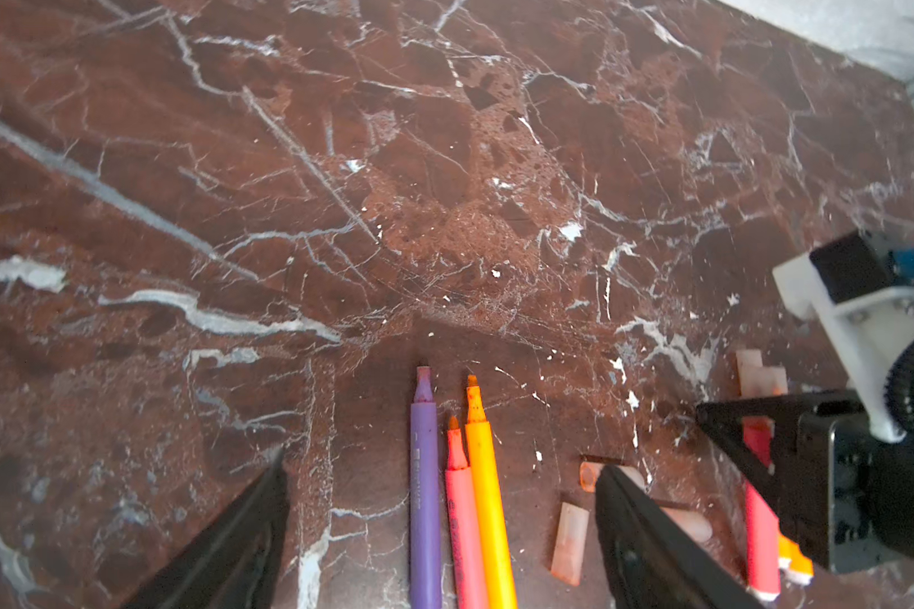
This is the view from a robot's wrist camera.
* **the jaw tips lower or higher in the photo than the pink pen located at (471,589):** higher
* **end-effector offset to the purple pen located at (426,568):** 6 millimeters left, 124 millimeters down, 48 millimeters forward
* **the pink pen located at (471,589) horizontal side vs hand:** right
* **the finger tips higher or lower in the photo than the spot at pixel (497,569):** higher
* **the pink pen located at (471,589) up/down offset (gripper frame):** 135 millimeters down
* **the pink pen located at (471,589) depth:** 194 millimeters
